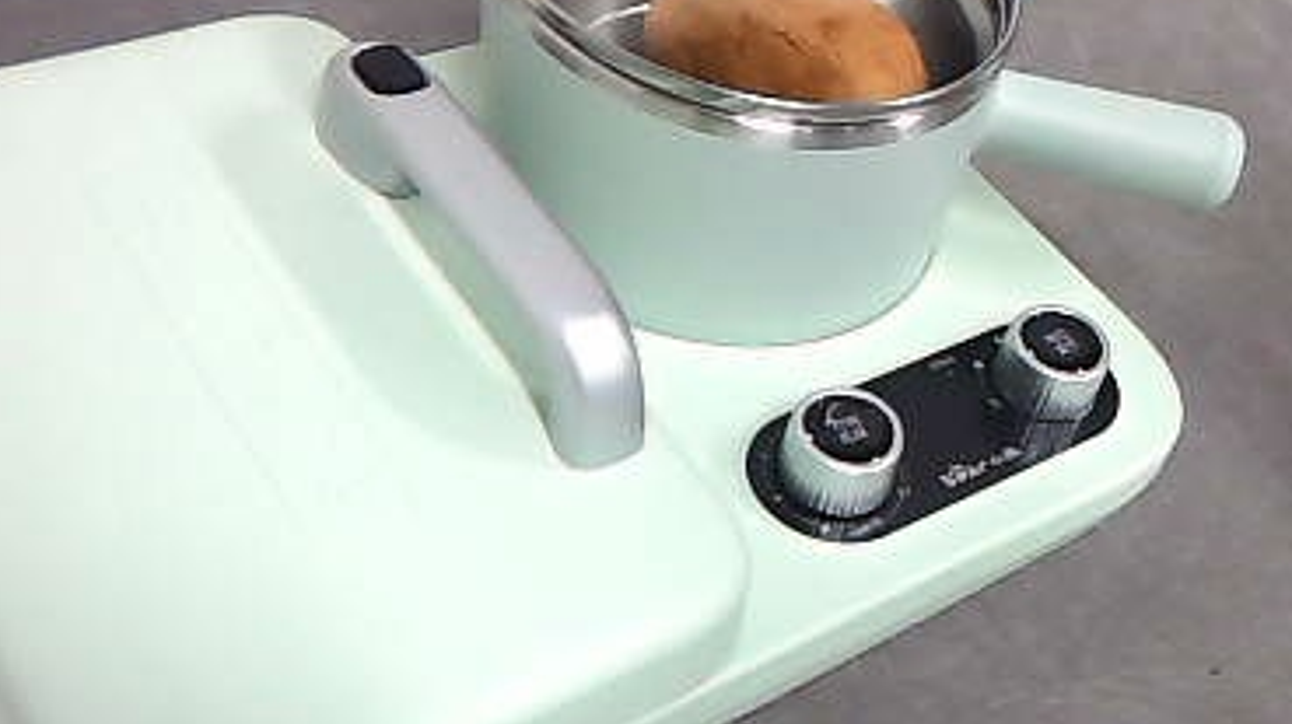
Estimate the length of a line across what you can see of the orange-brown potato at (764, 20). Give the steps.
Physical size ≈ 8.1 cm
Endpoints: (653, 5), (913, 42)
Apparent size = √((913 − 653)² + (42 − 5)²) = 263 px
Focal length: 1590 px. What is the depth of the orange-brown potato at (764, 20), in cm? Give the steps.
Depth = focal length × physical size ÷ apparent size = 1590 × 8.1 ÷ 263 = 49.0 cm
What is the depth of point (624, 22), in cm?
50.5
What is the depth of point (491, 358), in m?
0.414
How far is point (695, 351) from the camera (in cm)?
47.9
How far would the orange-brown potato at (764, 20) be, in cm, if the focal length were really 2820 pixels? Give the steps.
Depth = focal length × physical size ÷ apparent size = 2820 × 8.1 ÷ 263 = 86.9 cm
